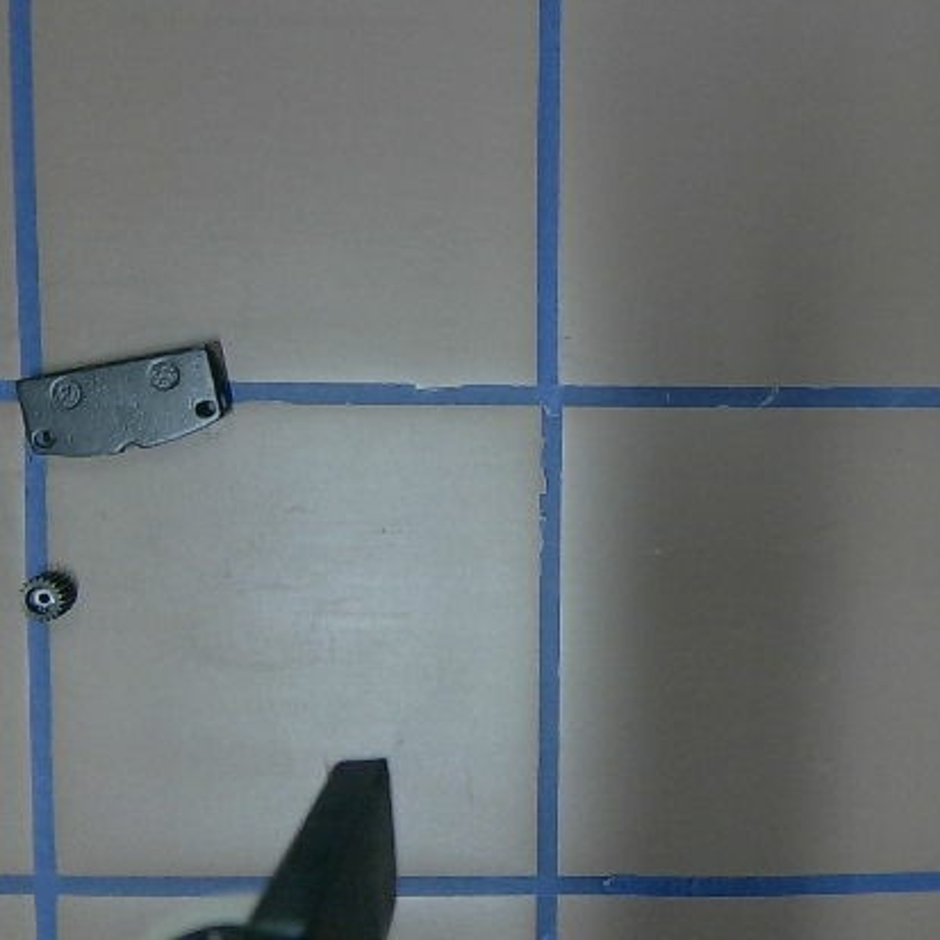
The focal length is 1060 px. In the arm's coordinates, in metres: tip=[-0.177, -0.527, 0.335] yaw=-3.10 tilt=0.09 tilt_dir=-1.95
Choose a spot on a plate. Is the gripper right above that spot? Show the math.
Plate: at (121, 403)
Where the gripper would land: (630, 500)
Error right in the image ≈ -0.232 m
Error up in the image ≈ 0.052 m
Image right, in the arm's axes = (cos(yaw), sin(yaw)) = (cos(-3.10), sin(-3.10)) = (-0.999, -0.042)
Image up, in the arm's axes = (-sin(yaw), cos(yaw)) = (0.042, -0.999)
Move = error right · image right + error up · image up = -0.232 · (-0.999, -0.042) + 0.052 · (0.042, -0.999) = (0.234, -0.042) m
New position = tip + move = (-0.177, -0.527) + (0.234, -0.042) = (0.057, -0.569) m
Distance to move = √(0.234² + (-0.042)²) = 0.238 m
Lined up (within 0.02 m)? 0.238 ≥ 0.02, so no
